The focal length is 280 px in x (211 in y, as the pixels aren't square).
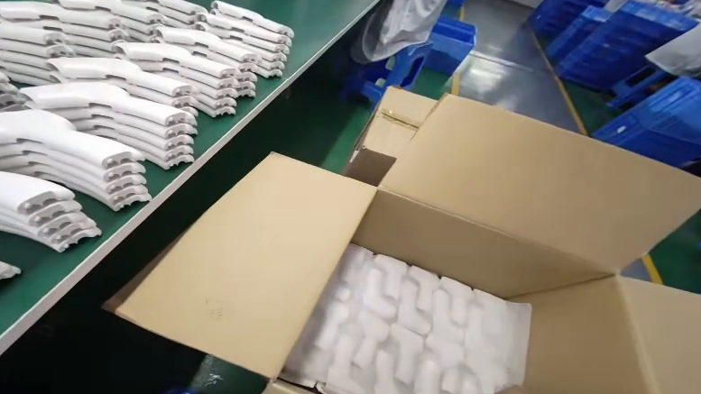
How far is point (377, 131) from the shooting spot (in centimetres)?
70.6

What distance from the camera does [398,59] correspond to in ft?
6.42

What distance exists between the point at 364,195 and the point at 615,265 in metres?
0.52

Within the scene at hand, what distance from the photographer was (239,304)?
30.2cm

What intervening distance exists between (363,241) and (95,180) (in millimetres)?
619

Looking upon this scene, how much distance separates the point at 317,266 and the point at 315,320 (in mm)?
291

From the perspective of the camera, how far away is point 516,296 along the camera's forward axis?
75.1 centimetres

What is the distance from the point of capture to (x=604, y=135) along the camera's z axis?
9.512 feet

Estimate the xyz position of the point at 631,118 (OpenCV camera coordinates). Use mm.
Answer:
(2177, -763, 2882)

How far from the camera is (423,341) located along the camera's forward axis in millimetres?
605

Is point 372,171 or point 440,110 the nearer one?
point 440,110

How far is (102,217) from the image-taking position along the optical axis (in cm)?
23.8

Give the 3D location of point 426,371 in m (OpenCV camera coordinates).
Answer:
(0.166, 0.495, 0.551)

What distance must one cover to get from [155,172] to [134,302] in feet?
0.67

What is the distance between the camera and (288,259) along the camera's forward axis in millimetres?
357

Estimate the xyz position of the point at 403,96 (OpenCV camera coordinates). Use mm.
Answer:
(129, -339, 869)

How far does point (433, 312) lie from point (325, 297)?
0.28m

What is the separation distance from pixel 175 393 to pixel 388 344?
2.139 ft

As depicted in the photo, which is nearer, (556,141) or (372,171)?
(556,141)

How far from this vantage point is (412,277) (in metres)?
0.73
